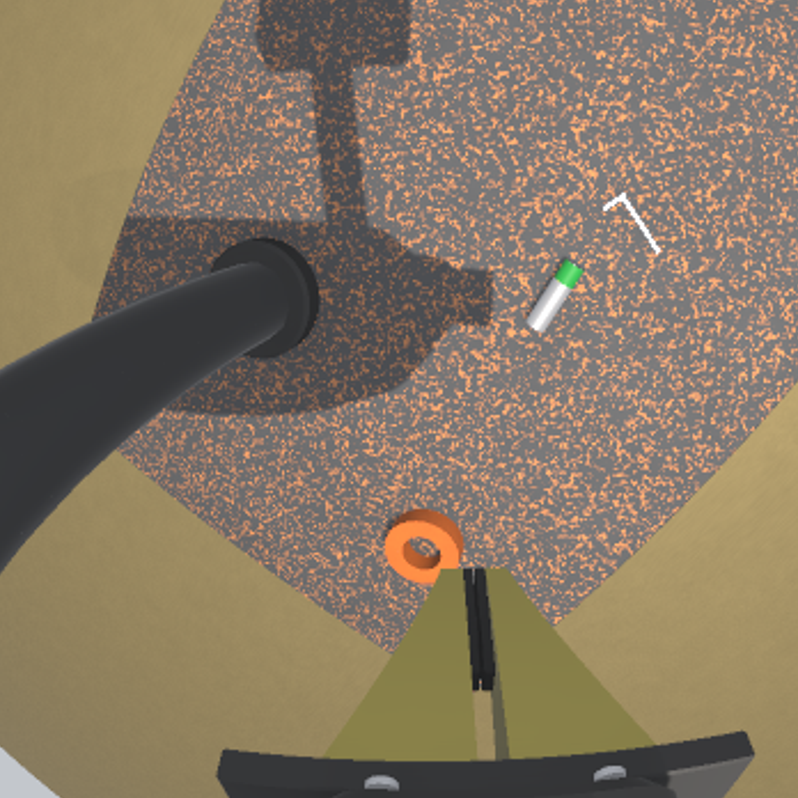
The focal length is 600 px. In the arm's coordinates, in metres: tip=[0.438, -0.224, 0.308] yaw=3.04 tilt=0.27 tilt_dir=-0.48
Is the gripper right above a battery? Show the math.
Battery: pixel (556, 294)
Where the gripper would land: (549, 316)
Offset right in the picture ≈ 0.004 m
Offset up in the picture ≈ 0.014 m
Picture right, in the arm's axes = (cos(yaw), sin(yaw)) = (cos(3.04), sin(3.04)) = (-0.995, 0.101)
Picture up, in the arm's axes = (-sin(yaw), cos(yaw)) = (-0.101, -0.995)
Move = offset right · picture right + offset up · picture up = 0.004 · (-0.995, 0.101) + 0.014 · (-0.101, -0.995) = (-0.005, -0.014) m
Goal = tip + move = (0.438, -0.224) + (-0.005, -0.014) = (0.433, -0.238) m
Length of the move = √((-0.005)² + (-0.014)²) = 0.015 m
Lined up (within 0.02 m)? 0.015 < 0.02, so yes
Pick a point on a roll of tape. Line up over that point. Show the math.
Roll of tape: pixel (416, 560)
Where the gripper would land: (549, 316)
Offset right in the picture ≈ -0.092 m
Offset up in the picture ≈ -0.208 m
Picture right, in the arm's axes = (cos(yaw), sin(yaw)) = (cos(3.04), sin(3.04)) = (-0.995, 0.101)
Picture up, in the arm's axes = (-sin(yaw), cos(yaw)) = (-0.101, -0.995)
Move = offset right · picture right + offset up · picture up = -0.092 · (-0.995, 0.101) + (-0.208) · (-0.101, -0.995) = (0.113, 0.198) m
Goal = tip + move = (0.438, -0.224) + (0.113, 0.198) = (0.551, -0.026) m
Length of the move = √(0.113² + 0.198²) = 0.228 m
Lined up before moving (within 0.02 m)? 0.228 ≥ 0.02, so no
